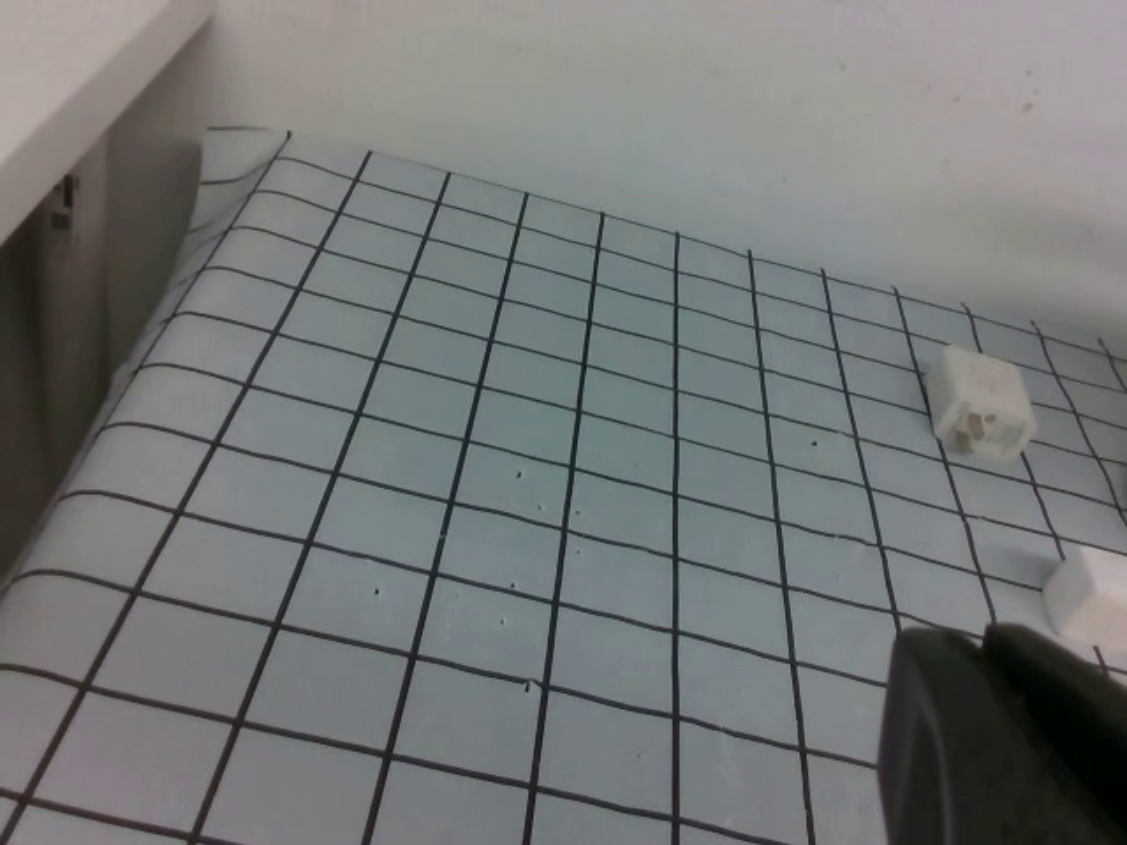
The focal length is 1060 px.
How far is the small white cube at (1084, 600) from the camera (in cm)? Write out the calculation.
True size ≈ 4.4 cm
Opposite edges: (1084, 548), (1084, 643)
Size in pixels = 643 - 548 = 95 px
Depth = focal length · true size / size in pixels = 1060 · 4.4 / 95 = 49.1 cm
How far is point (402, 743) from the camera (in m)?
0.36
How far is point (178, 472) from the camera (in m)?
0.43
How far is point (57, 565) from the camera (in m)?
0.38
